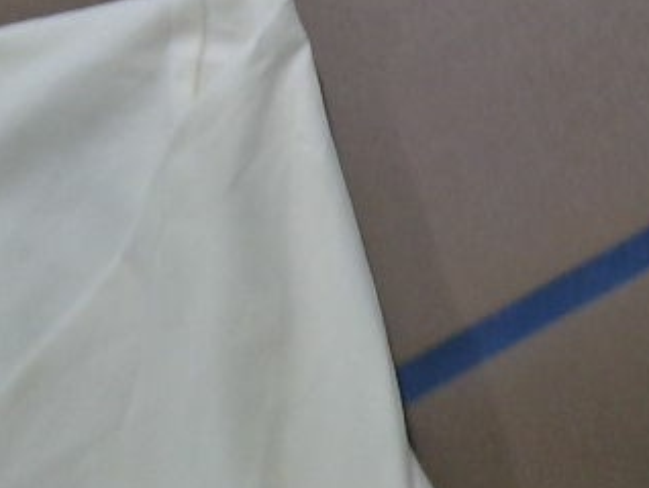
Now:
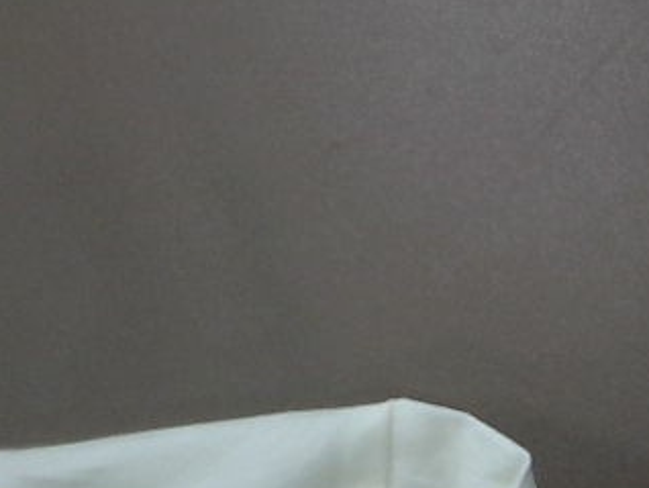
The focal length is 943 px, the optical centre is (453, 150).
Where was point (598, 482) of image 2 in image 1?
[355, 26]
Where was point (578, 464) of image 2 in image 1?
[342, 16]
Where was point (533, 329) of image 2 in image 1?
out of view
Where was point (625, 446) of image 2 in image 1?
[375, 3]
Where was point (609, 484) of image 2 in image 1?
[362, 27]
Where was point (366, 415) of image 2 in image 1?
out of view
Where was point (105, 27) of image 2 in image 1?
out of view
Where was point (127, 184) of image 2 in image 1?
out of view
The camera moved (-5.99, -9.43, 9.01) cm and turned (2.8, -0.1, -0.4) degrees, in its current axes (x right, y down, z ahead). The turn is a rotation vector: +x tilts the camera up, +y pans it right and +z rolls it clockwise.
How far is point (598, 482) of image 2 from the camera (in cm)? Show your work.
In image 1: (355, 26)
Lens distortion: small
Corrected for the turn = (355, 26) rotated by (-2.8, 0.1, 0.4) degrees = (358, 72)
Shift in y = 72 - 482 = -410 px
Pixels from centre = 72 - 150 = -78 px
Depth = (focal length × move down - pixels from centre × move ahead) / shift = (943 × (-9.43) - (-78) × 9.01) / (-410) = (-8892.49 - (-702.78)) / (-410) = -8189.71 / (-410) = 20.0 cm
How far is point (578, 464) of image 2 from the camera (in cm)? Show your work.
In image 1: (342, 16)
Lens distortion: small
Corrected for the turn = (342, 16) rotated by (-2.8, 0.1, 0.4) degrees = (345, 62)
Shift in y = 62 - 464 = -402 px
Pixels from centre = 62 - 150 = -88 px
Depth = (focal length × move down - pixels from centre × move ahead) / shift = (943 × (-9.43) - (-88) × 9.01) / (-402) = (-8892.49 - (-792.88)) / (-402) = -8099.61 / (-402) = 20.1 cm
